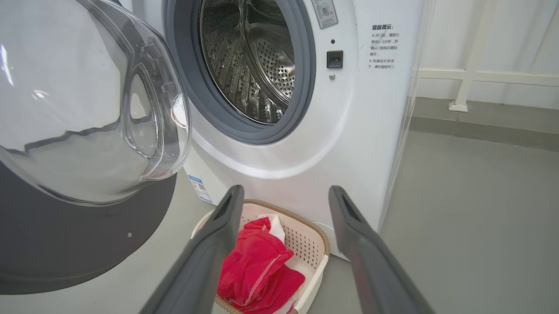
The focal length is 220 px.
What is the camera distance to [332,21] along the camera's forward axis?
0.270m

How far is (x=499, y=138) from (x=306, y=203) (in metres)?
0.974

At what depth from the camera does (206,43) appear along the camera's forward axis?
1.630 ft

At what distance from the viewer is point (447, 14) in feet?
2.883

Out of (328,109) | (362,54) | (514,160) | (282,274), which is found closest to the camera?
(362,54)

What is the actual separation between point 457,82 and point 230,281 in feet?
4.246

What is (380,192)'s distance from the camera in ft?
1.184

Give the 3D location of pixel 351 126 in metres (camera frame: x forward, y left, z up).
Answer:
(0.319, -0.108, 0.074)

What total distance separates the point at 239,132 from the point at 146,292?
0.490m

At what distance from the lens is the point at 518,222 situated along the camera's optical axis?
57.1 centimetres

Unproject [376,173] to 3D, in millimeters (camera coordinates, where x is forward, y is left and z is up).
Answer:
(344, -156, 4)

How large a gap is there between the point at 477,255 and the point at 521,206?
27.5 cm

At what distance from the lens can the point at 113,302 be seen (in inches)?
21.67

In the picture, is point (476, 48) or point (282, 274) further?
point (476, 48)

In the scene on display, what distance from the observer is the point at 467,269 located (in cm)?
49.7

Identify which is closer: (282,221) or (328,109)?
(328,109)

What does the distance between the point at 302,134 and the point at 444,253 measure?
1.596ft

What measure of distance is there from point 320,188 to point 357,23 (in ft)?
0.897

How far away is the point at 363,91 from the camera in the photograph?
282mm

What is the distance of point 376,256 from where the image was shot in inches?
2.73

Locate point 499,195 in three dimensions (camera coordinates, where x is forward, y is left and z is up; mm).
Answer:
(658, -702, -60)

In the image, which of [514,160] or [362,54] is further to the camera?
[514,160]

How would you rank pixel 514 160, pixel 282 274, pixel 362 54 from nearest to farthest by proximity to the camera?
pixel 362 54 → pixel 282 274 → pixel 514 160
